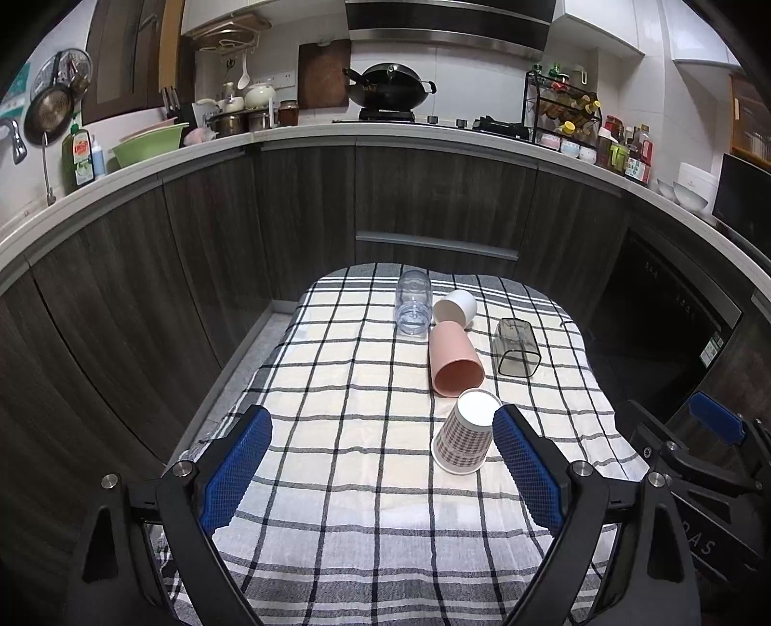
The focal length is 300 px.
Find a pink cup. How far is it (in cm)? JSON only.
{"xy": [467, 372], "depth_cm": 41.5}
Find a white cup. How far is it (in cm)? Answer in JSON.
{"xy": [458, 305], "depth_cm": 49.2}
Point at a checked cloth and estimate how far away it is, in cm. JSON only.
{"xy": [349, 527], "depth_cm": 26.1}
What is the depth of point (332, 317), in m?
0.555
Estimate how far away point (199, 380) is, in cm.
80.0
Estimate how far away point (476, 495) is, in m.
0.299
